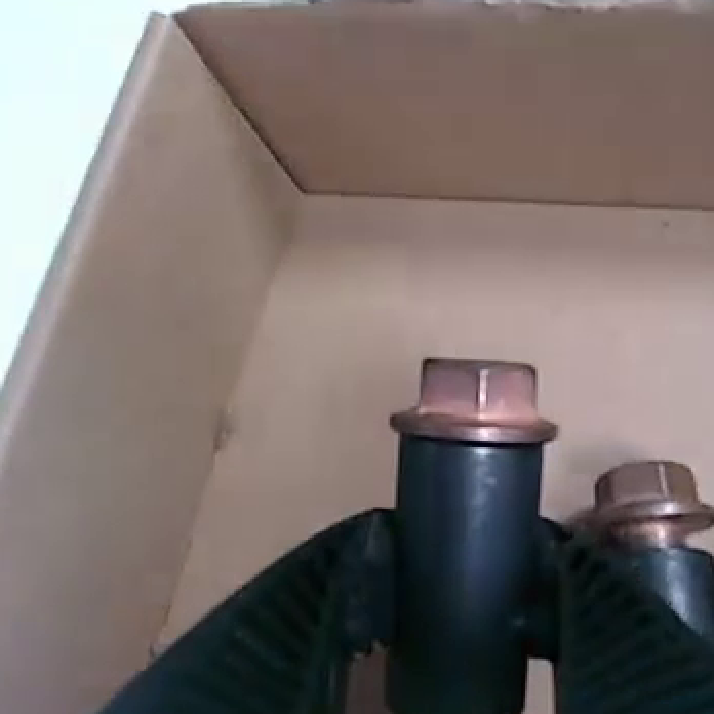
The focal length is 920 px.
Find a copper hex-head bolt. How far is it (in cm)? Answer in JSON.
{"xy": [647, 499], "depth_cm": 14.1}
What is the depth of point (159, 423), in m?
0.163
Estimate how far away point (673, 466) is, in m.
0.145
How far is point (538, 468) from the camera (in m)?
0.130
